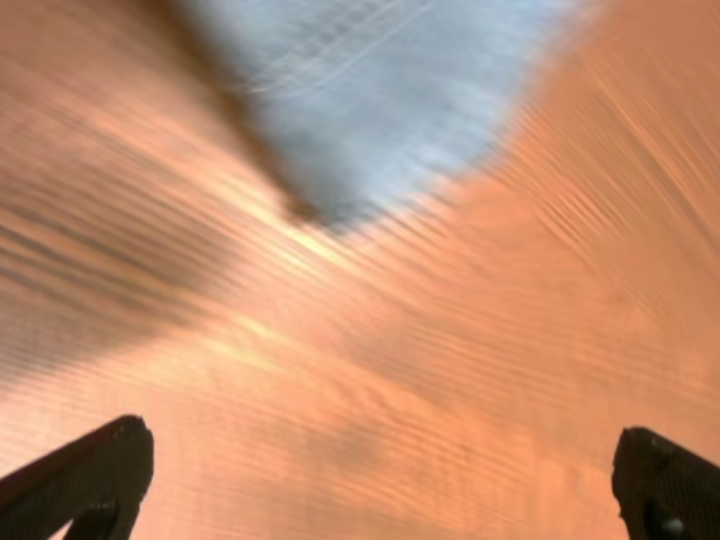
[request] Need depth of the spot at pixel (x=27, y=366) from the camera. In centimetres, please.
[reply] 17.7cm.
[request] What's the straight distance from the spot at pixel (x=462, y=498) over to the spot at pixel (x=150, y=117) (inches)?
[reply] 10.6in.
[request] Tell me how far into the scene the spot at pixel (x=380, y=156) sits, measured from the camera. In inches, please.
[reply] 8.7in.
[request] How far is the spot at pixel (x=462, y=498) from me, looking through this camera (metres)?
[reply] 0.299m.
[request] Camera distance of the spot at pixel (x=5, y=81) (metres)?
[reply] 0.157m.
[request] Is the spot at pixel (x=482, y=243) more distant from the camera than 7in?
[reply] Yep.
